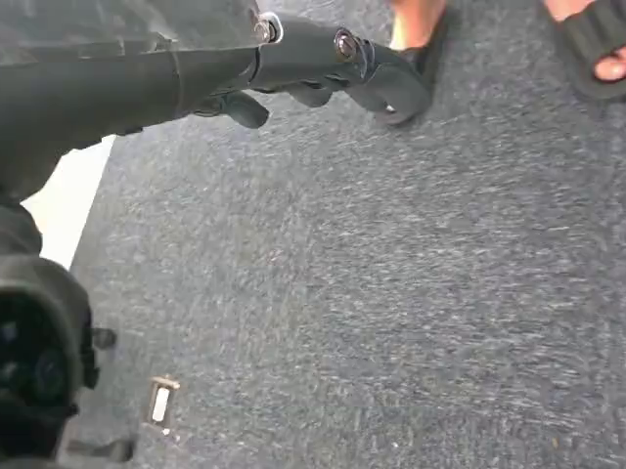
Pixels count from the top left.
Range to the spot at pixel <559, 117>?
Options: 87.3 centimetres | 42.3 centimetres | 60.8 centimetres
60.8 centimetres
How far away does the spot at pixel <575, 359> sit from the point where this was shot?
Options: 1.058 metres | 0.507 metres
0.507 metres
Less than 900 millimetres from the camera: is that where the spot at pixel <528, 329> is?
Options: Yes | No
Yes
